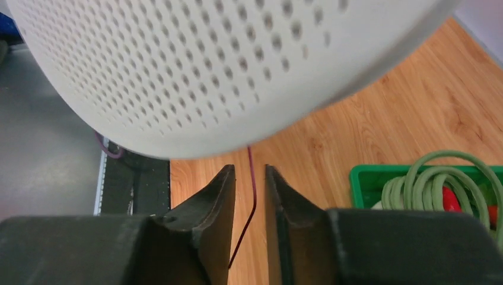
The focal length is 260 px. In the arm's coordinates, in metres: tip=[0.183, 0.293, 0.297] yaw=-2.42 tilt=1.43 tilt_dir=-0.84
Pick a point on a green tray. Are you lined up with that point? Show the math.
Green tray: at (369, 175)
Where the gripper would land if it went straight down: (253, 250)
Offset right in the image: about 0.177 m
Offset up in the image: about 0.096 m
Image right, in the arm's axes = (cos(yaw), sin(yaw)) = (cos(-2.42), sin(-2.42)) = (-0.751, -0.661)
Image up, in the arm's axes = (-sin(yaw), cos(yaw)) = (0.661, -0.751)
Move = offset right * image right + offset up * image up = 0.177 * (-0.751, -0.661) + 0.096 * (0.661, -0.751) = (-0.069, -0.189) m
Target = tip + move = (0.183, 0.293) + (-0.069, -0.189) = (0.114, 0.104) m
Length of the move = sqrt((-0.069)^2 + (-0.189)^2) = 0.201 m
Lined up (within 0.02 m)? 0.201 >= 0.02, so no
